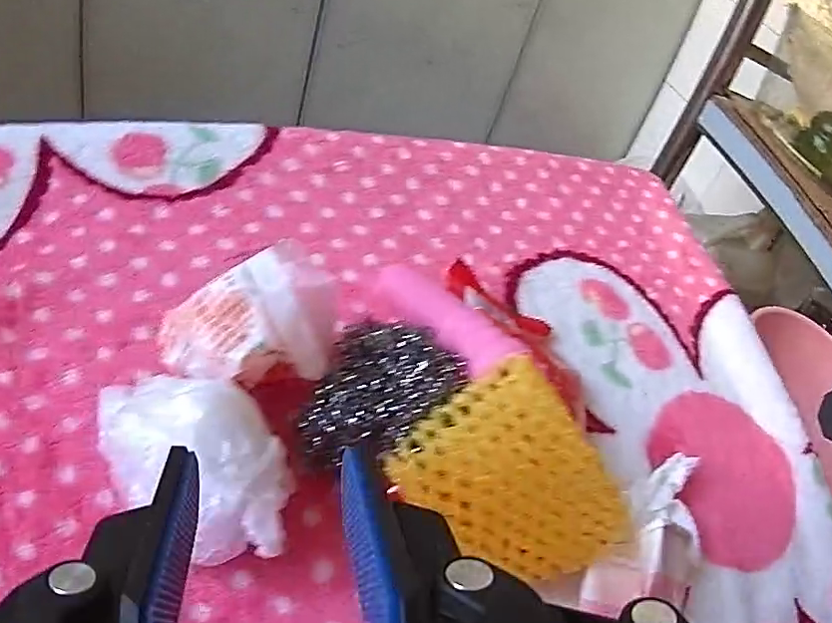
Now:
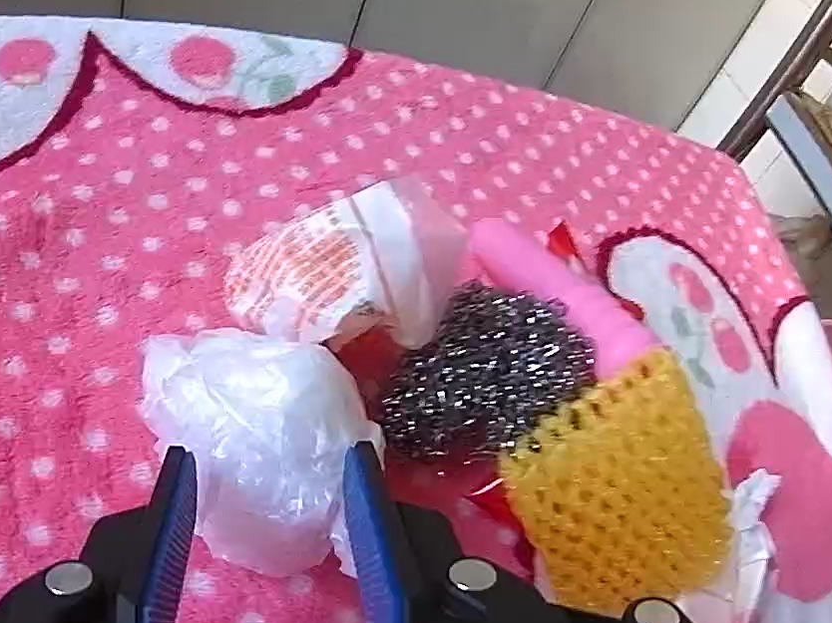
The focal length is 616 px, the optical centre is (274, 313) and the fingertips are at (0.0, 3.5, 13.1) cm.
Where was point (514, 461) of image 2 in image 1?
[397, 459]
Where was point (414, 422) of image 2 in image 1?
[320, 438]
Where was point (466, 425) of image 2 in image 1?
[364, 436]
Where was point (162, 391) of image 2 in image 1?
[108, 426]
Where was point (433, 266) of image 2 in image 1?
[311, 310]
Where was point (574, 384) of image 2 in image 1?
[445, 392]
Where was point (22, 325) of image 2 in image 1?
[3, 388]
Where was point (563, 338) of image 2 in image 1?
[432, 355]
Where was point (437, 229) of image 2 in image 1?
[312, 281]
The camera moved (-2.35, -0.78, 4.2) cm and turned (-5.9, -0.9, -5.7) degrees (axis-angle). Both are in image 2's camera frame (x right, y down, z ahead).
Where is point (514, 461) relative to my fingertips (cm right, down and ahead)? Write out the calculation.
Match in image 1: (397, 459)
Lens distortion: too large to triangulate
Estimated depth ≈ 14.4 cm
Right of the camera ≈ 6.1 cm
Down from the camera ≈ 3.7 cm
Offset = (right, down, depth) - fingertips = (6.1, 3.7, 14.4) - (0.0, 3.5, 13.1) = (6.1, 0.2, 1.3) cm
Between the fingers? no
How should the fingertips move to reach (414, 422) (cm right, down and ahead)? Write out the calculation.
Match in image 1: (320, 438)
Lens distortion: small
With the camera's turn undone = (320, 438) rotated by (5.9, 0.9, 5.7) degrees = (320, 378)
Parallax in x = 320 - 414 = -94 px
Pixels from centre = 320 - 274 = 46 px
Depth = (focal length * move right - pixels from centre * move ahead) / parallax = (616 * (-2.35) - 46 * 4.2) / (-94) = (-1447.6 - 193.2) / (-94) = -1640.8 / (-94) = 17.5 cm
Right of the camera ≈ 4.1 cm
Down from the camera ≈ 3.2 cm
Offset = (right, down, depth) - fingertips = (4.1, 3.2, 17.5) - (0.0, 3.5, 13.1) = (4.1, -0.3, 4.4) cm
Between the fingers? no
